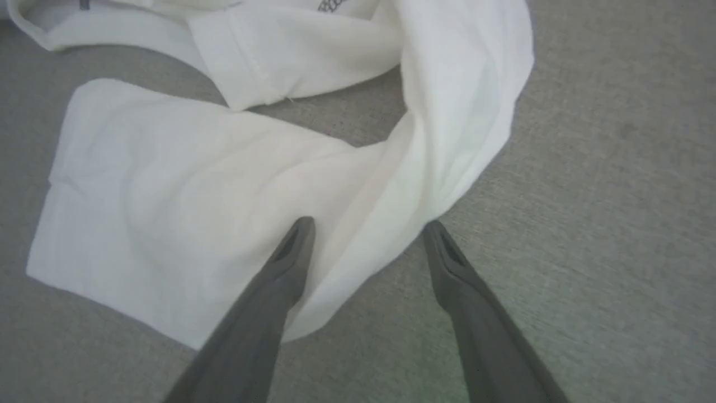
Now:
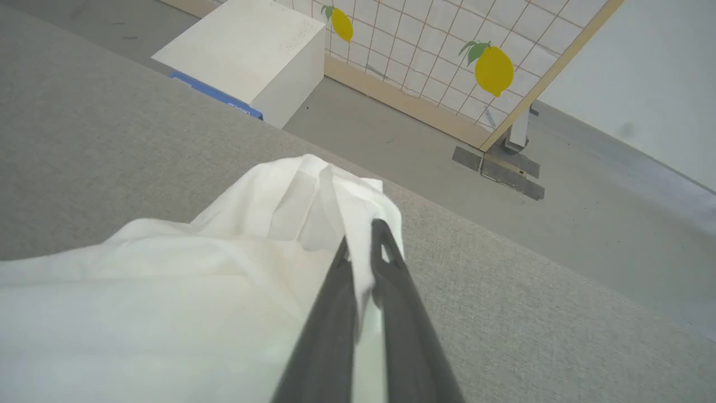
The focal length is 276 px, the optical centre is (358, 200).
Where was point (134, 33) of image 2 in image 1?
out of view
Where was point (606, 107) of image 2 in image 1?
out of view
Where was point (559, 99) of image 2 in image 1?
out of view
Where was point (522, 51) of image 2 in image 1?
out of view
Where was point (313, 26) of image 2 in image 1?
out of view
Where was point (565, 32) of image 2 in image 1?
out of view
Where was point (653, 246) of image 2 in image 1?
out of view
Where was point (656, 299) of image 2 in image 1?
out of view
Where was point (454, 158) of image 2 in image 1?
out of view
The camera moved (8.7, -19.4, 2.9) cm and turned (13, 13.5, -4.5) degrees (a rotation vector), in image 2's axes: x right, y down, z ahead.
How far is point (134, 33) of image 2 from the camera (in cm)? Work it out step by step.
In image 1: out of view, so can't triangulate
Depth ≈ 71.8 cm
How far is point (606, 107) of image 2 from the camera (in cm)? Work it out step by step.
In image 1: out of view, so can't triangulate
Depth ≈ 65.6 cm
